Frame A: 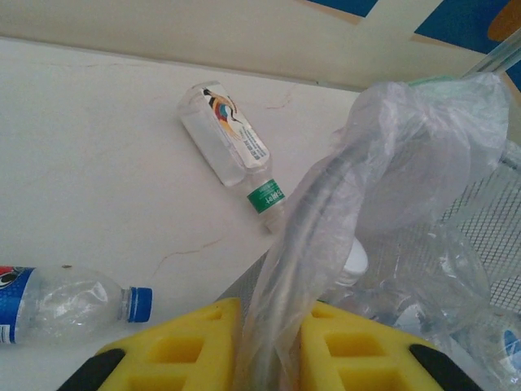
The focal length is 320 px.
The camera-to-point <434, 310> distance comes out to 20.7cm.
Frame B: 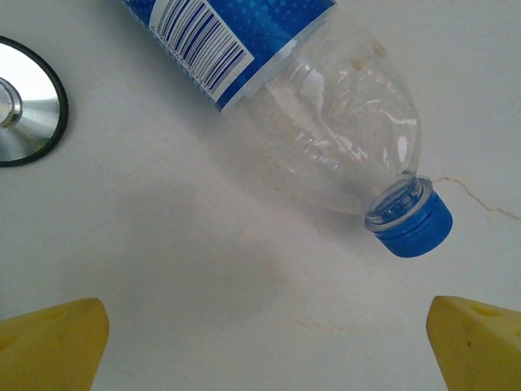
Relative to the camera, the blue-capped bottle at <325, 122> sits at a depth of 10.7cm.
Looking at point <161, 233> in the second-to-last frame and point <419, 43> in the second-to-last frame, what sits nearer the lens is point <161, 233> in the second-to-last frame.
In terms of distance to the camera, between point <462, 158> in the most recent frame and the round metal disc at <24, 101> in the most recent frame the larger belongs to point <462, 158> in the most recent frame.
